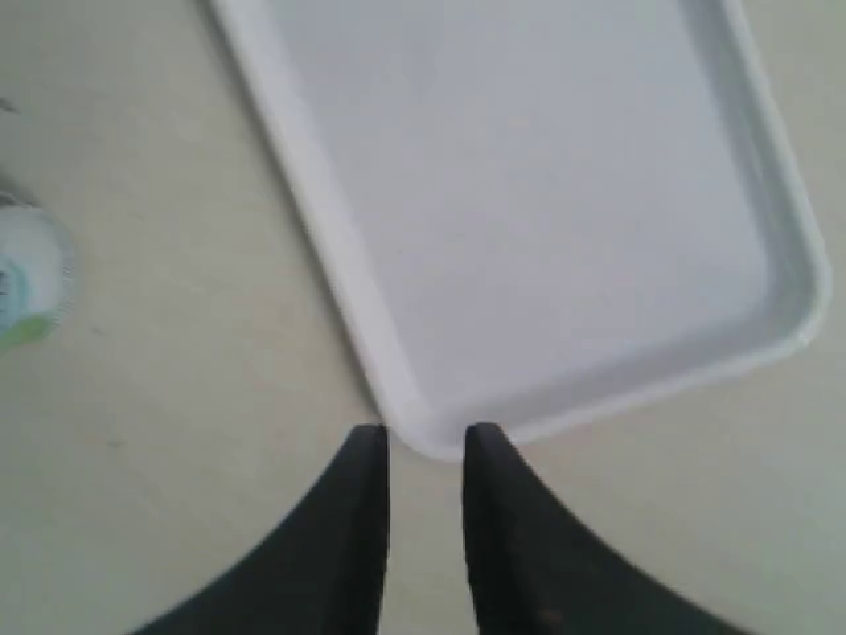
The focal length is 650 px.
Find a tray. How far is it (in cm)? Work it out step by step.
Pixel: (550, 192)
Edges: (313, 242), (768, 90)
Apparent span = √((768 - 313)² + (242 - 90)²) = 480 px
Physical span ≈ 20.1 cm
Depth = focal length · physical span / apparent span = 650 · 20.1 / 480 = 27.2 cm
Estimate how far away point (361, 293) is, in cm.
29.2
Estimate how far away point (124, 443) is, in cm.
30.9
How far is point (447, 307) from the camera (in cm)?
29.2
